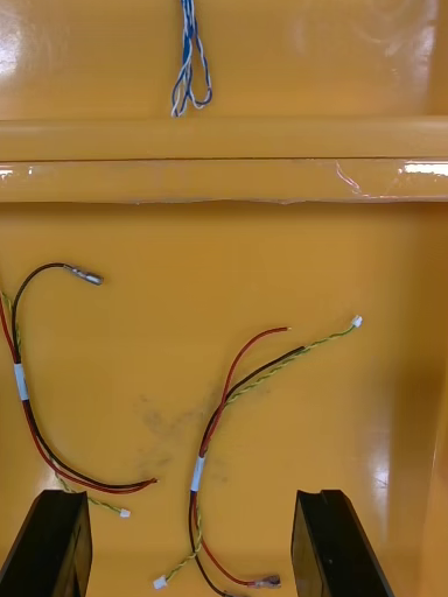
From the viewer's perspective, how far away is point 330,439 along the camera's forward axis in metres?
0.281

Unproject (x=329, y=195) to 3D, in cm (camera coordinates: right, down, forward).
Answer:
(4.0, -4.0, 17.7)

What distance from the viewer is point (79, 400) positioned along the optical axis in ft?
0.880

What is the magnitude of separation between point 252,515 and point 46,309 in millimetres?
180

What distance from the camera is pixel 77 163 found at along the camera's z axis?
0.171 m

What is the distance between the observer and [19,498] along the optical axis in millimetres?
286

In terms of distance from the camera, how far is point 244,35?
218 millimetres

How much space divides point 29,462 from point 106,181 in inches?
7.69

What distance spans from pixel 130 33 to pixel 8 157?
0.096 metres

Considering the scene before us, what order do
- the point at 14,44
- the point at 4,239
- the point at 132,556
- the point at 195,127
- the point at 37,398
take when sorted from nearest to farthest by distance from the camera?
the point at 195,127, the point at 14,44, the point at 4,239, the point at 37,398, the point at 132,556

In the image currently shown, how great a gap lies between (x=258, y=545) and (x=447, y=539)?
111 mm

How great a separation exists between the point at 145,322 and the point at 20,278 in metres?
0.073

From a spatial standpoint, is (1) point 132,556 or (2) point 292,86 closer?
(2) point 292,86

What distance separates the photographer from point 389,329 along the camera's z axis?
0.865ft

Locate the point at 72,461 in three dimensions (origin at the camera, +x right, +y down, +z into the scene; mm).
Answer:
(-92, 100, 279)

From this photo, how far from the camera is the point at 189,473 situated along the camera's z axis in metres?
0.284

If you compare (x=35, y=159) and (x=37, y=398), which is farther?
(x=37, y=398)

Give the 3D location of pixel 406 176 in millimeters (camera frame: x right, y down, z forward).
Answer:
(69, -46, 177)

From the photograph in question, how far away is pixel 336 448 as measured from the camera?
0.282 meters

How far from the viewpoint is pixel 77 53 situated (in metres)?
0.217

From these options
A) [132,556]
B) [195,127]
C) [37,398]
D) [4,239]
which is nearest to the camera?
[195,127]

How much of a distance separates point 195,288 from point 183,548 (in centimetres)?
17.4

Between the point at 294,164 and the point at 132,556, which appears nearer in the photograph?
the point at 294,164
